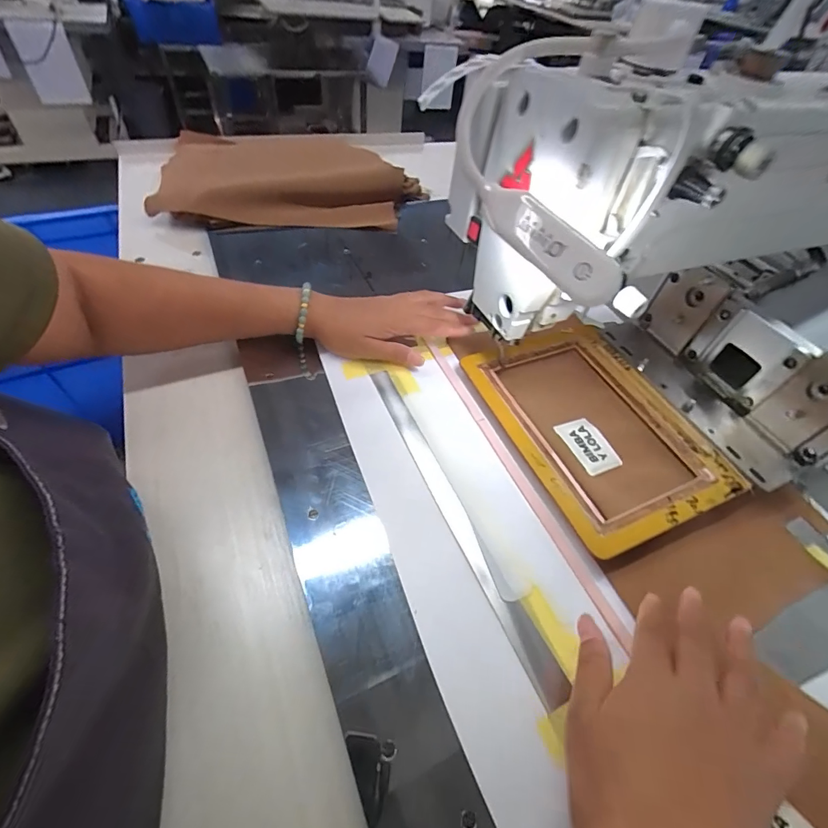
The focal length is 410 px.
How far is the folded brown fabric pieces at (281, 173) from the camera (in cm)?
69.8
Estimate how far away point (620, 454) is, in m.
0.39
